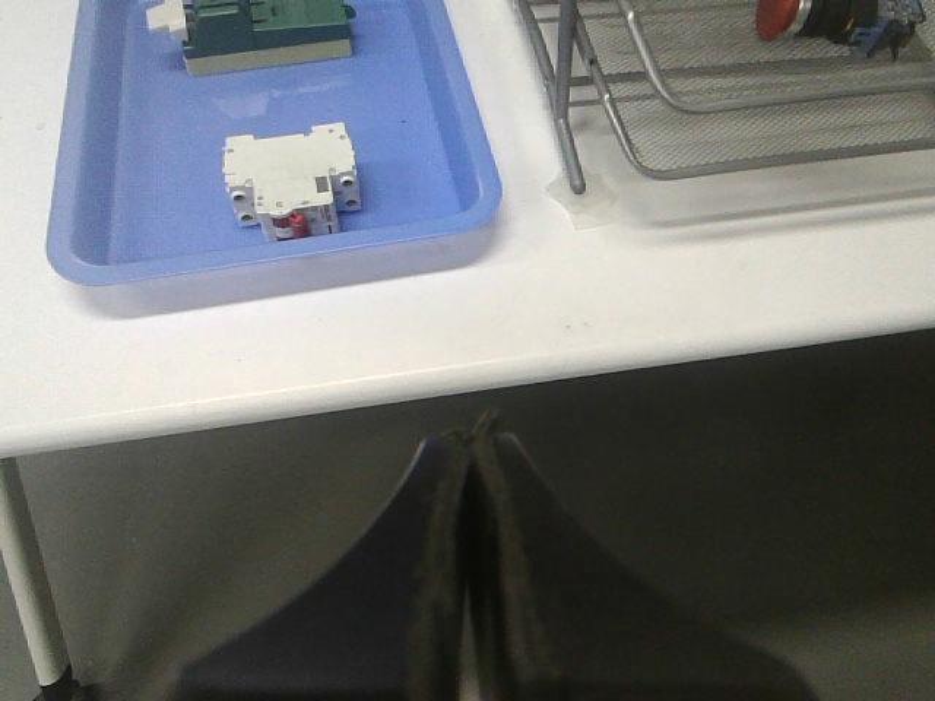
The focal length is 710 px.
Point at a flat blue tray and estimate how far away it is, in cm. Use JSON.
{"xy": [130, 161], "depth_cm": 47.1}
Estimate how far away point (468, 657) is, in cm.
8.6
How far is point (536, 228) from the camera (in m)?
0.451
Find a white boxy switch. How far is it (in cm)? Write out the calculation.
Position in the image: (288, 180)
Edge pixels: (228, 192), (357, 175)
Apparent size = √((357 - 228)² + (192 - 175)²) = 130 px
Physical size ≈ 7.4 cm
Distance = focal length · physical size / apparent size = 710 · 7.4 / 130 = 40.4 cm
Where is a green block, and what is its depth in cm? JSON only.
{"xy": [271, 32], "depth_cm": 50.5}
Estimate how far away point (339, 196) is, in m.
0.435
